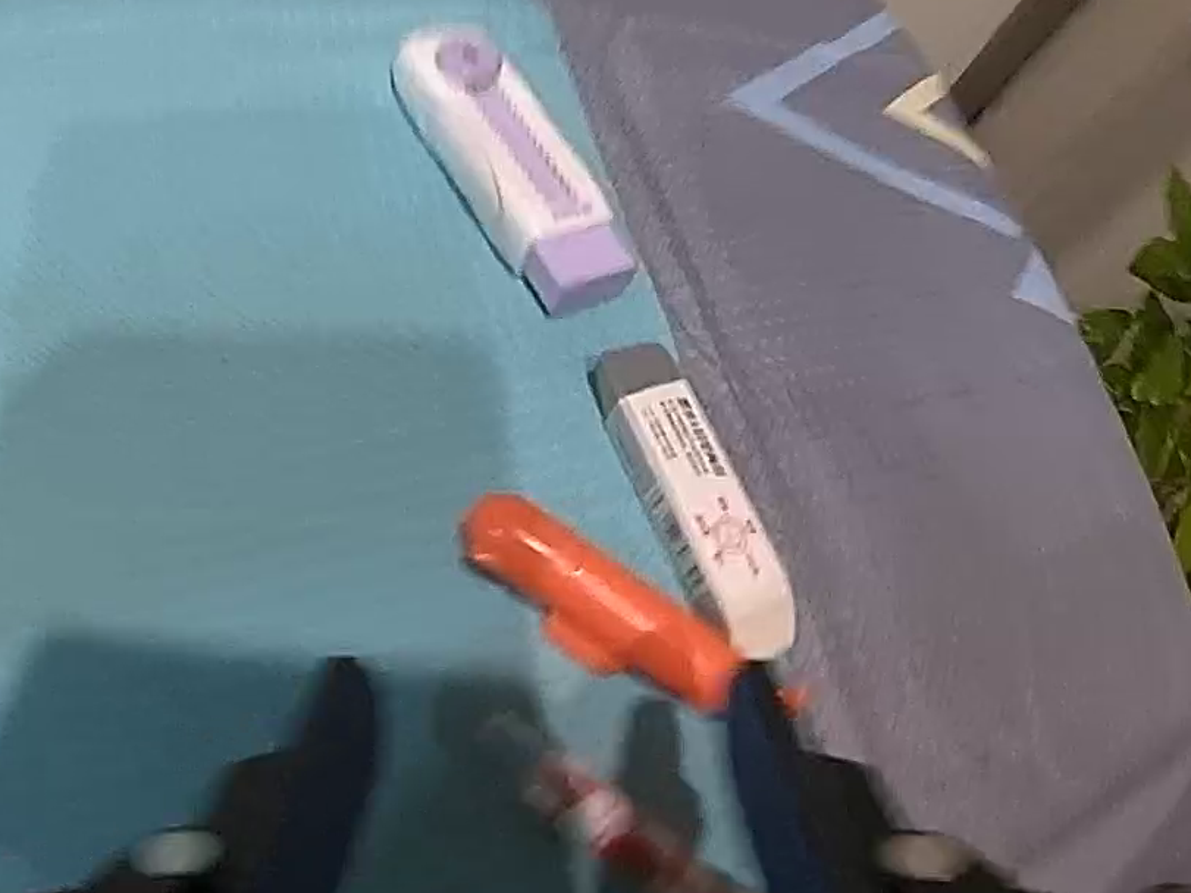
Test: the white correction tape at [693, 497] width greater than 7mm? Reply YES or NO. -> YES
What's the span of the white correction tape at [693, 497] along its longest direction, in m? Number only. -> 0.065
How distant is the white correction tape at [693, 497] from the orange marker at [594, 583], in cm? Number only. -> 2.7
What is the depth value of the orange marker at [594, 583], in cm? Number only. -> 14.4
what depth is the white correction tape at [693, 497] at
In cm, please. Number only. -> 16.0
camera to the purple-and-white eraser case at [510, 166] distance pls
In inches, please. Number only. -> 7.0
